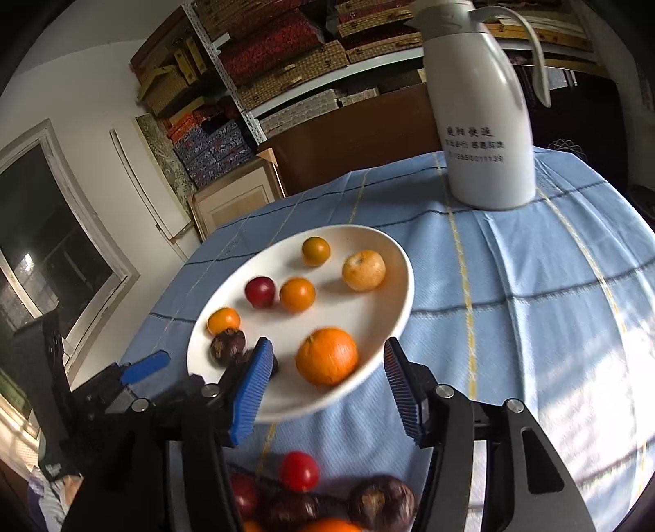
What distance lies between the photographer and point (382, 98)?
0.826m

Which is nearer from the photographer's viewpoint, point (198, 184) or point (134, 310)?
point (134, 310)

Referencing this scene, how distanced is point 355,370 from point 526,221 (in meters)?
0.268

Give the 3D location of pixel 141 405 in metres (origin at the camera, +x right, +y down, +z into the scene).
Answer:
(-0.066, 0.044, 0.061)

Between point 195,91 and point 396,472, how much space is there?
1742mm

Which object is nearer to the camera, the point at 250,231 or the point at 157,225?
the point at 250,231

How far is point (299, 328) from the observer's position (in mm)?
253

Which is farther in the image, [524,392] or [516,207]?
[516,207]

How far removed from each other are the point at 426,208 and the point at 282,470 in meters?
0.344

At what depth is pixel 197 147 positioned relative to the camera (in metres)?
1.216

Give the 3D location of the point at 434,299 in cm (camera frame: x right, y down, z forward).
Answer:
(9.7, 1.9, 21.8)

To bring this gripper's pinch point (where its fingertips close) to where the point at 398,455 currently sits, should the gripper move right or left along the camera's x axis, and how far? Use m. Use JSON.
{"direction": "right", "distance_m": 0.045}

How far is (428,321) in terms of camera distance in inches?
8.02

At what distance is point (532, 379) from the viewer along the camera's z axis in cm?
12.4

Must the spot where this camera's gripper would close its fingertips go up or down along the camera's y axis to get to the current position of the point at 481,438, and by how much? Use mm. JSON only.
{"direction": "down", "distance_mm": 17}

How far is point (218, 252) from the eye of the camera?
21.17 inches

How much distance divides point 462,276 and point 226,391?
22.5 cm

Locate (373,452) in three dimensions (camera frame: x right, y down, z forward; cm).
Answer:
(3.1, 12.0, 14.2)

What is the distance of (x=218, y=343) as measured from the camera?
0.243 m

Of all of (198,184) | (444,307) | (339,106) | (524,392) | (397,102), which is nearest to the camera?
(524,392)

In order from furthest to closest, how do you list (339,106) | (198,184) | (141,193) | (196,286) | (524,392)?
(198,184) → (141,193) → (339,106) → (196,286) → (524,392)

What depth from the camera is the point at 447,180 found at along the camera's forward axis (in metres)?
0.368

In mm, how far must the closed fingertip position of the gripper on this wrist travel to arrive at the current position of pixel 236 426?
72

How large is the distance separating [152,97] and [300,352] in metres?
1.749

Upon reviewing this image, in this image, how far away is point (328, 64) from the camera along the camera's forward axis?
0.766 m

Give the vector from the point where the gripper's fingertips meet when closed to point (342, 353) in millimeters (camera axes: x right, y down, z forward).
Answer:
(8, 15, 37)

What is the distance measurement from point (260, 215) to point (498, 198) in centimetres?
51.9
